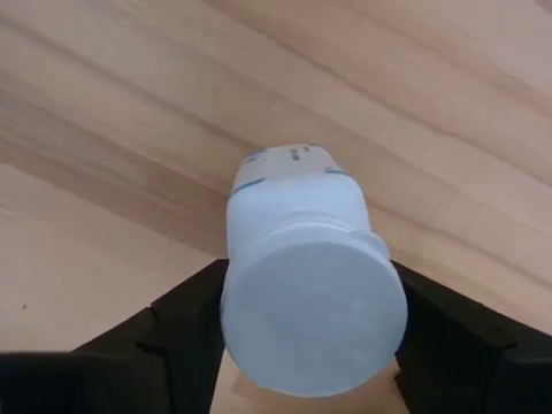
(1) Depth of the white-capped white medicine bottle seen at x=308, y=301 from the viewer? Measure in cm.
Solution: 7.7 centimetres.
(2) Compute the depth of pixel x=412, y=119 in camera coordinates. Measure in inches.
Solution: Approximately 6.0 inches.
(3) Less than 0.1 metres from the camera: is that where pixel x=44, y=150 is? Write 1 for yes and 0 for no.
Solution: 0
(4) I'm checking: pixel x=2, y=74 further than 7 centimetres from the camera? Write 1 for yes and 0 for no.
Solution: 1
